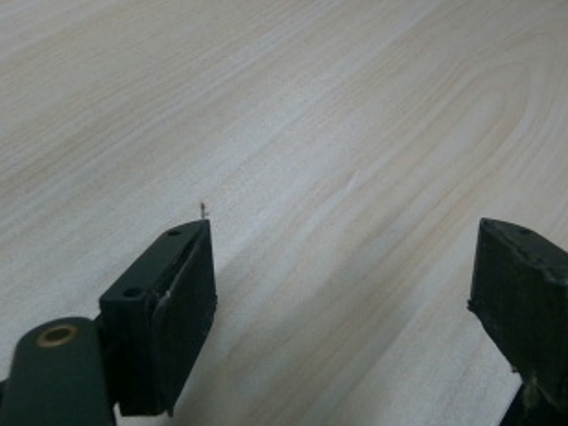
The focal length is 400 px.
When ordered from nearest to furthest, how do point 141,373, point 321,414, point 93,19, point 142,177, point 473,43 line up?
point 141,373
point 321,414
point 142,177
point 93,19
point 473,43

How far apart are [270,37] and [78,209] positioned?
94mm

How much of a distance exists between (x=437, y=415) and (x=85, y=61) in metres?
0.159

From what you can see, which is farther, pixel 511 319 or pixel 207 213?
pixel 207 213

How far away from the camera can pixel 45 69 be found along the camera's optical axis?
13.9cm

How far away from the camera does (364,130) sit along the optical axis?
0.145 m

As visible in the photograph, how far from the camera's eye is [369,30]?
6.56 inches

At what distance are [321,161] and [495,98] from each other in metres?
0.084

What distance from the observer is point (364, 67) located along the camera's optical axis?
0.158m

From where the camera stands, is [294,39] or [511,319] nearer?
[511,319]

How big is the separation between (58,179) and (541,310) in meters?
0.129

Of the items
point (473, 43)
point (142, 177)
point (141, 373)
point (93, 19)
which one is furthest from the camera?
point (473, 43)

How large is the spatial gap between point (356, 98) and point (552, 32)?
11.5 cm

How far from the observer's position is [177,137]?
0.135 m

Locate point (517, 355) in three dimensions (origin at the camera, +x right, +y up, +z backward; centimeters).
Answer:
(4.5, -2.7, -7.3)

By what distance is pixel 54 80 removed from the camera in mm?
138

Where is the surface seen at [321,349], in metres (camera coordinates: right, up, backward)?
(0.011, -0.038, -0.112)

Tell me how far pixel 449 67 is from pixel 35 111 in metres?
0.154

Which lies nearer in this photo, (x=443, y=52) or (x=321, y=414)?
(x=321, y=414)

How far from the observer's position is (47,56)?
14.2 cm

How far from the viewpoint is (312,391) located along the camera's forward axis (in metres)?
0.107

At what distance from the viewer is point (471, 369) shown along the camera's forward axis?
11.4cm

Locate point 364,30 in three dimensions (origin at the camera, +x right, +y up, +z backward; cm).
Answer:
(3.4, 7.7, -16.6)
